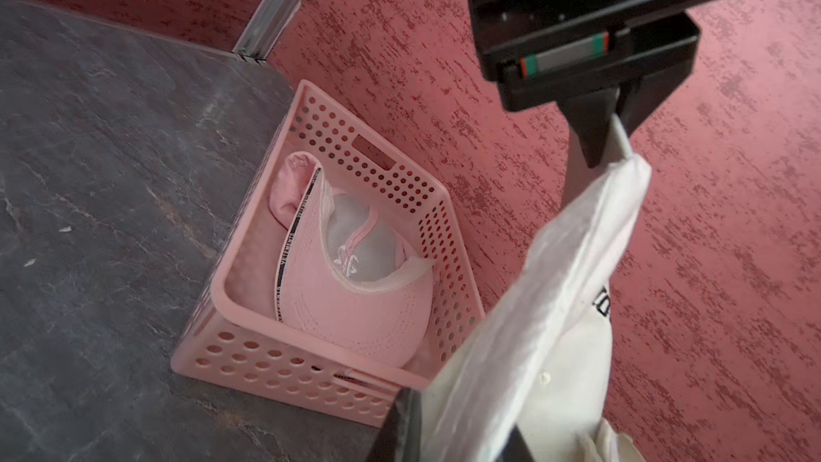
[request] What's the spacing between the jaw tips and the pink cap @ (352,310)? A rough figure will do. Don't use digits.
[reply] ten inches
